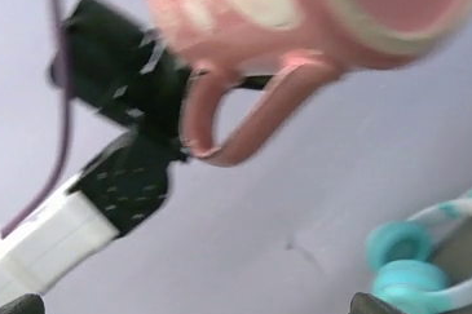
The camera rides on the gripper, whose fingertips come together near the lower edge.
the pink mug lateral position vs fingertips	3.1 cm right
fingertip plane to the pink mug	6.5 cm
